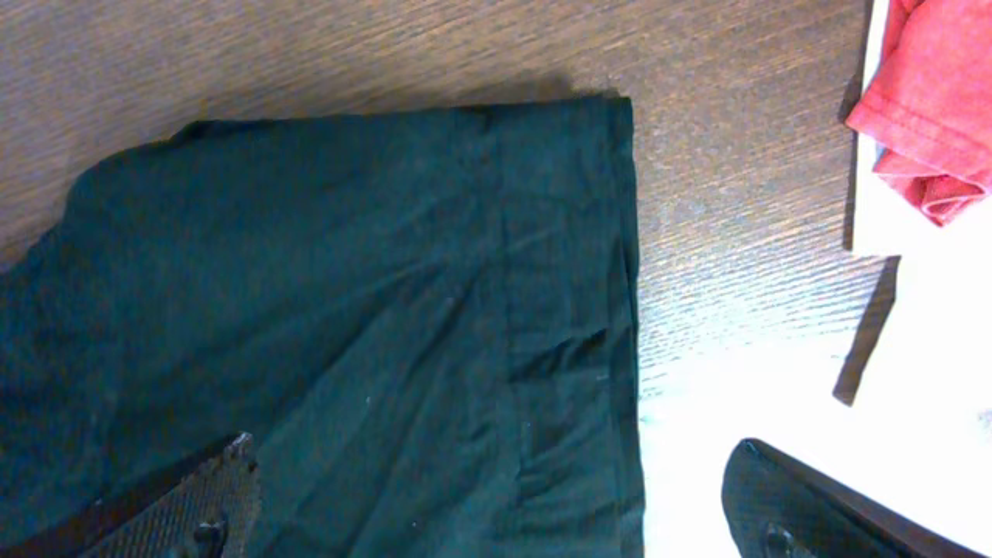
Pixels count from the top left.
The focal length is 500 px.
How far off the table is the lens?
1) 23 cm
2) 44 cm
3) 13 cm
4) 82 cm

1) 23 cm

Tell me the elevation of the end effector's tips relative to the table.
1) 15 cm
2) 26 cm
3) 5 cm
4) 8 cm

1) 15 cm

